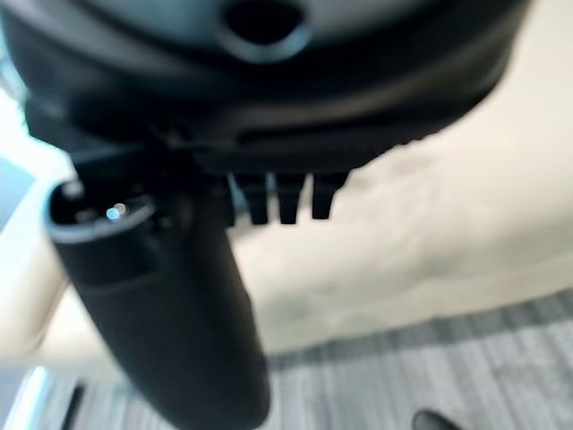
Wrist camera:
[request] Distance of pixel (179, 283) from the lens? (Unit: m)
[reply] 0.058 meters.
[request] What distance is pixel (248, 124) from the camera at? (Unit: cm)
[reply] 5.3 centimeters.
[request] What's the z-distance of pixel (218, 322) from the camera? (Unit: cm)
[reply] 6.6 centimeters.
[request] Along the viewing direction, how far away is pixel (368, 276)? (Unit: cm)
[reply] 34.3 centimeters.
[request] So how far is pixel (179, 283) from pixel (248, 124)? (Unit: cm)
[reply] 3.6 centimeters.
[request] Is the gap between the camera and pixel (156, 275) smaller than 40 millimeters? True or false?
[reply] False.
